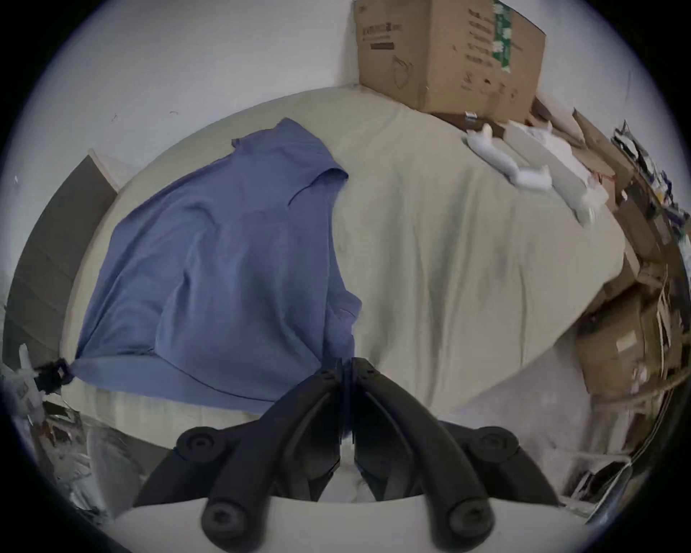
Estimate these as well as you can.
Give the depth of the blue shirt seen at (224, 261) relative to the camera. Answer in millimeters. -> Approximately 213 mm
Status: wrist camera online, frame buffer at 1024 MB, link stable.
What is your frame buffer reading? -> 1024 MB
For this image, determine the depth of the spot seen at (448, 244). Answer in millimeters. -> Approximately 200 mm
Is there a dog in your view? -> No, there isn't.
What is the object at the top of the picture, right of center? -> It is a brown cardboard box with a strip of green tape on it.
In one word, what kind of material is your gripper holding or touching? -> Fabric
